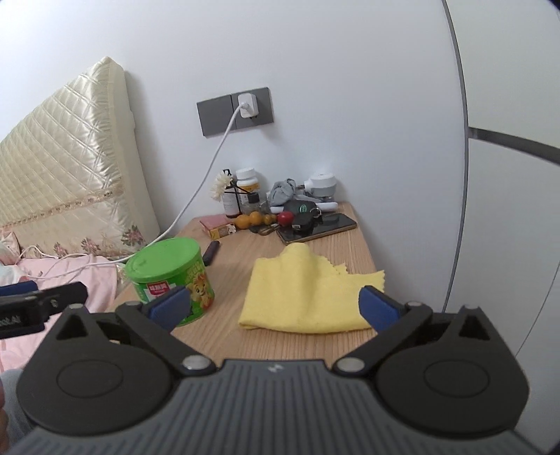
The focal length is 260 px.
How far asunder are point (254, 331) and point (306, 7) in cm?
58.2

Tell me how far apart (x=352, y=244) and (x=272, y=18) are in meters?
0.48

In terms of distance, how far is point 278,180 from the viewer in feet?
1.86

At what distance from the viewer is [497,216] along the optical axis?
14.95 inches

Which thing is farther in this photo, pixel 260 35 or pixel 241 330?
pixel 260 35

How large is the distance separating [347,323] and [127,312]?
0.20m

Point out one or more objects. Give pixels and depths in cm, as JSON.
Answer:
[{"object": "phone", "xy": [317, 228], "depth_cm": 44.3}, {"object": "yellow cloth", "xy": [308, 294], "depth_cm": 27.1}, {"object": "container", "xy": [170, 277], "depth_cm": 24.7}]

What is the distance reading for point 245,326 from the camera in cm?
25.7

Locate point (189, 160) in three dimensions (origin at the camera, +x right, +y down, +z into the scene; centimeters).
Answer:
(-19.5, -15.3, 57.5)

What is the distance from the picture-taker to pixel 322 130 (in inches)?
20.04

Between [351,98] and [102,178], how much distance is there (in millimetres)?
558

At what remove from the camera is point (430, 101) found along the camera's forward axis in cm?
43.7

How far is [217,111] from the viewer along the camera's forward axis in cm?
51.5

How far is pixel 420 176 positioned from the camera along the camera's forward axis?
0.51m

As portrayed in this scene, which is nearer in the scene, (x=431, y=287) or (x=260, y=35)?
(x=260, y=35)

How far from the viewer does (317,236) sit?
423 millimetres

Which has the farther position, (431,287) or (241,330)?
(431,287)

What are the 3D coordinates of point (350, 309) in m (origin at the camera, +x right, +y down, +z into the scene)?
(0.075, 0.081, 0.242)
